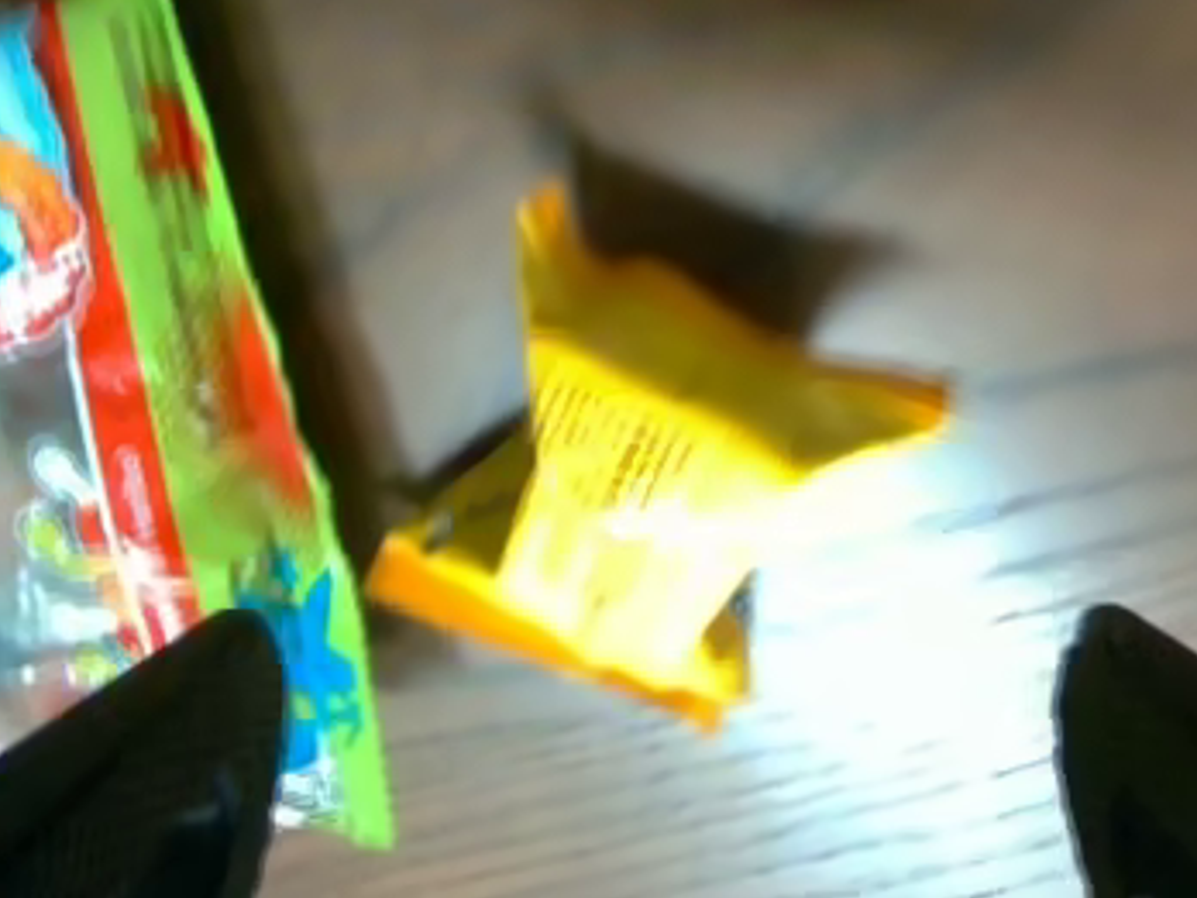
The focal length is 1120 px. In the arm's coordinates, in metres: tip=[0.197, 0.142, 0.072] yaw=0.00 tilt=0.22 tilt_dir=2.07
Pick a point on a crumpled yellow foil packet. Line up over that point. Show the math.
Crumpled yellow foil packet: at (651, 500)
Going straight down, the gripper lands at: (701, 466)
Offset right in the image ≈ -0.006 m
Offset up in the image ≈ -0.006 m
Image right, in the arm's axes = (cos(yaw), sin(yaw)) = (cos(0.00), sin(0.00)) = (1.000, 0.000)
Image up, in the arm's axes = (-sin(yaw), cos(yaw)) = (0.000, 1.000)
Move = offset right · image right + offset up · image up = -0.006 · (1.000, 0.000) + (-0.006) · (0.000, 1.000) = (-0.006, -0.006) m
Goal = tip + move = (0.197, 0.142) + (-0.006, -0.006) = (0.191, 0.136) m
Distance to move = √((-0.006)² + (-0.006)²) = 0.008 m
Lined up already (within 0.02 m)? 0.008 < 0.02, so yes
